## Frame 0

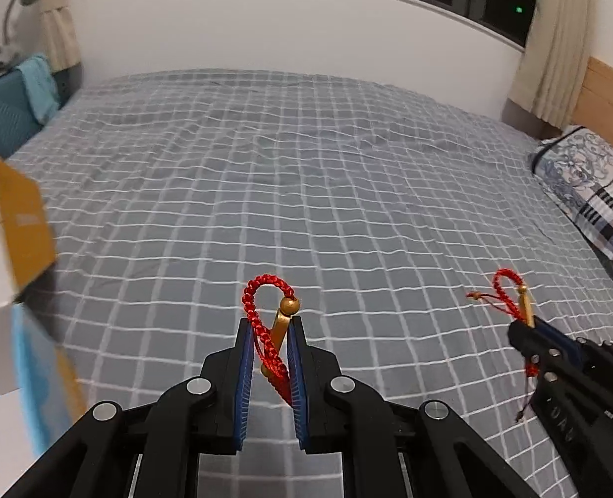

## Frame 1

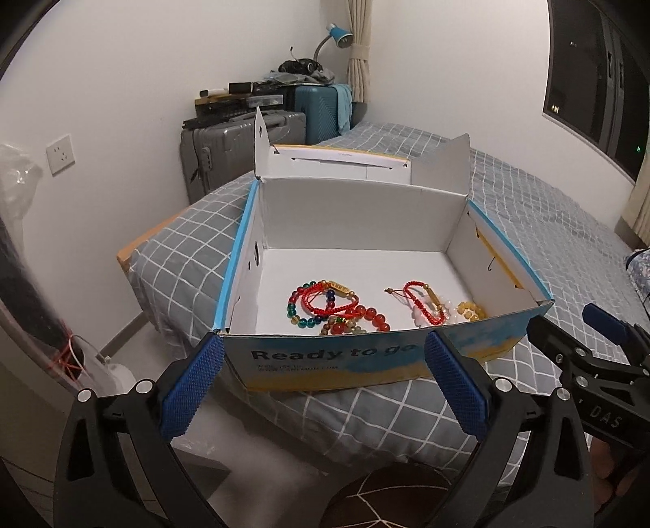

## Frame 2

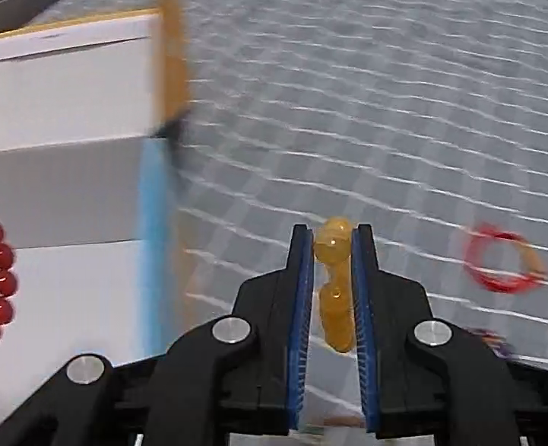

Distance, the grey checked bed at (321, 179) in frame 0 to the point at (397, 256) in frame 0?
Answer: 0.230m
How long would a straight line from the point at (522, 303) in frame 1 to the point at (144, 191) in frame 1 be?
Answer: 1.027m
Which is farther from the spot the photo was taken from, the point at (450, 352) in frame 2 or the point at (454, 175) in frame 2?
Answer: The point at (454, 175) in frame 2
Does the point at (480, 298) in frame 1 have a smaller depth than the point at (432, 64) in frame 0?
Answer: Yep
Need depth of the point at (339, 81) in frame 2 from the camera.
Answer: 0.553m
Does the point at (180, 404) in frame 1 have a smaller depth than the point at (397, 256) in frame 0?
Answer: Yep
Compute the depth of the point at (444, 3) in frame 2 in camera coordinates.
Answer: 0.668m
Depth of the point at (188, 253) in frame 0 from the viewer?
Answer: 0.379m
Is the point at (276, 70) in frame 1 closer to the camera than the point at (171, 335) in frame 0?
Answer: Nope
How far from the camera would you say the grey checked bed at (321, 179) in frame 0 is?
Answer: 0.585m
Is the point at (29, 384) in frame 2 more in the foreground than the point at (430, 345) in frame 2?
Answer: Nope
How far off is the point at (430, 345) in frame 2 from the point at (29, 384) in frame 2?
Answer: 0.362m
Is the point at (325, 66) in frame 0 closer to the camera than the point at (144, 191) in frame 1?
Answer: Nope
